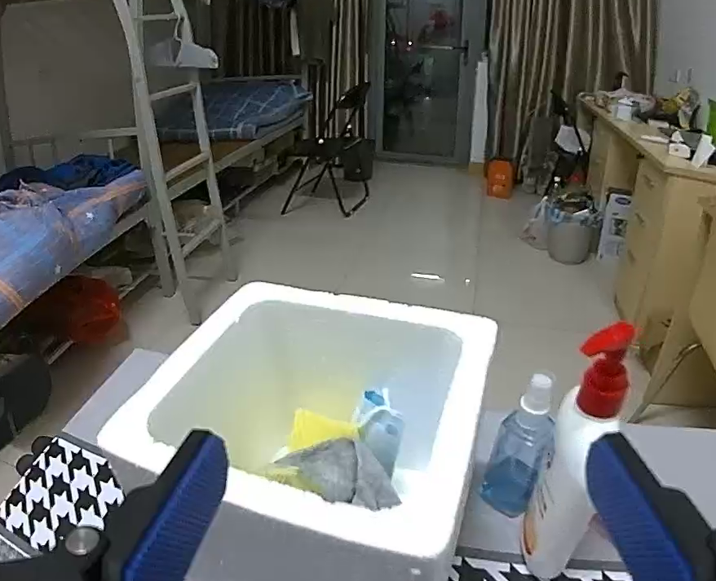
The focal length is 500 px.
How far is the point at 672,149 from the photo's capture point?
1.545m

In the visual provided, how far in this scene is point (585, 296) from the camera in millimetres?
2092

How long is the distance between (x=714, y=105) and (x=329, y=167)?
2.241m

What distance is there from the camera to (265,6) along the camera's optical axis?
3.339m

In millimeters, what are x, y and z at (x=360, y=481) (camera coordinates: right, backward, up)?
(0, -299, -120)

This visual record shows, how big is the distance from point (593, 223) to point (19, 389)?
2501mm

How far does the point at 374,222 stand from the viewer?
9.257 feet

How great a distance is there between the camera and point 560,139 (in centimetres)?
275.2

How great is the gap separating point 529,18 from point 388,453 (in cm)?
351.2

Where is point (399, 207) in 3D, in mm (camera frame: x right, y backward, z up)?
(248, -3023, 508)

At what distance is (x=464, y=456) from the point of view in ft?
0.687

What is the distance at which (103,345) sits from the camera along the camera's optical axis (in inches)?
70.44

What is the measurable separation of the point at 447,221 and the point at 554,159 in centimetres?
88.8

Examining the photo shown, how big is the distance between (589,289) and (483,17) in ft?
7.473

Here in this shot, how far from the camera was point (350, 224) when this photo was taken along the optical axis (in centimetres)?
279.4

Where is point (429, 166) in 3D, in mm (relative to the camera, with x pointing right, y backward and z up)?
(547, -3806, 971)

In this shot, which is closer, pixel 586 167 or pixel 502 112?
pixel 586 167

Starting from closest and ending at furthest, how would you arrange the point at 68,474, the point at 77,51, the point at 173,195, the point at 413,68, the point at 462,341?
the point at 462,341, the point at 68,474, the point at 173,195, the point at 77,51, the point at 413,68

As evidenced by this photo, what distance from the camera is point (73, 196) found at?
151.2 centimetres

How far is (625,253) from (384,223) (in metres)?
1.341

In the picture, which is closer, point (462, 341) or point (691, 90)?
point (462, 341)

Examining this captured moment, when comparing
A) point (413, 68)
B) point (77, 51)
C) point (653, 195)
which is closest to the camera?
point (653, 195)

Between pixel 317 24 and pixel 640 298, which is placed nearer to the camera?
pixel 640 298
